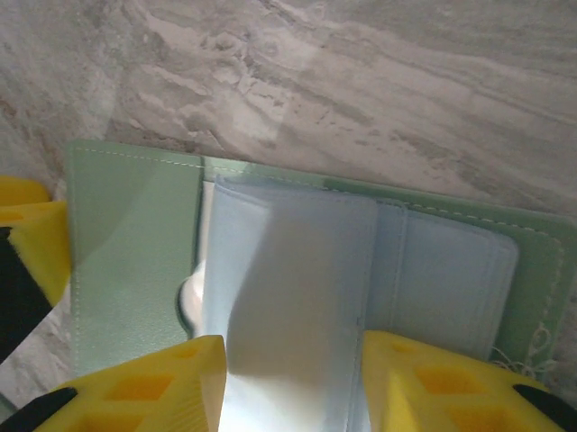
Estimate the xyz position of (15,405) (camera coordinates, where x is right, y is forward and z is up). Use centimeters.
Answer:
(-18.0, 23.0, -12.5)

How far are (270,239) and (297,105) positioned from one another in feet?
0.128

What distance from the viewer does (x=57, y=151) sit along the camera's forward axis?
162 mm

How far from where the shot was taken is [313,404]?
10.3 cm

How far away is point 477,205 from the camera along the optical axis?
0.269 feet

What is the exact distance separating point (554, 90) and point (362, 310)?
0.216 ft

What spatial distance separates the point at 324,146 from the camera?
9.8 cm

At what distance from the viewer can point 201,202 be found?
119 millimetres

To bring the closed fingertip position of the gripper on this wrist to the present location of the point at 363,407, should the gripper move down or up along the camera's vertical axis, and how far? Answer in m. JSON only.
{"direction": "down", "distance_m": 0.018}

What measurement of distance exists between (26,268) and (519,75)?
0.508 ft

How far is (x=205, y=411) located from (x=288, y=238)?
4.6cm

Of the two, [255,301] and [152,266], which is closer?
[255,301]

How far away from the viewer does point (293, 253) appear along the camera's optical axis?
0.098 meters

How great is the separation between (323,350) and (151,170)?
0.085 m

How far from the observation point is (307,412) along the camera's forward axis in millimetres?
104

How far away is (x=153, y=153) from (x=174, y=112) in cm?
1.6

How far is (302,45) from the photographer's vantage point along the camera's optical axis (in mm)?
97

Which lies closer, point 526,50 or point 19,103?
point 526,50

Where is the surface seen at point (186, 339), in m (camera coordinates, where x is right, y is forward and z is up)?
(-0.039, 0.133, -0.047)

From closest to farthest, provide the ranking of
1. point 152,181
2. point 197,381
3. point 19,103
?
point 197,381 < point 152,181 < point 19,103

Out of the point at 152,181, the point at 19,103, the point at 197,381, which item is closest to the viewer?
the point at 197,381

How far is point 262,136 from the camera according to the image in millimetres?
107

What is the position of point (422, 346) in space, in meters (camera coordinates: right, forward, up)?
(0.030, 0.080, -0.030)

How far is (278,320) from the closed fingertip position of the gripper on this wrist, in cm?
1.2

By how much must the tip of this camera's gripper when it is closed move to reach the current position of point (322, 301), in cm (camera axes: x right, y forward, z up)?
(0.8, 0.3, 1.2)

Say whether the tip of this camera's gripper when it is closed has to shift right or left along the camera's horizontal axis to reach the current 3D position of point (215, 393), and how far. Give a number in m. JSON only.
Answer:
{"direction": "left", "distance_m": 0.019}

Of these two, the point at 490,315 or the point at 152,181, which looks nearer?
the point at 490,315
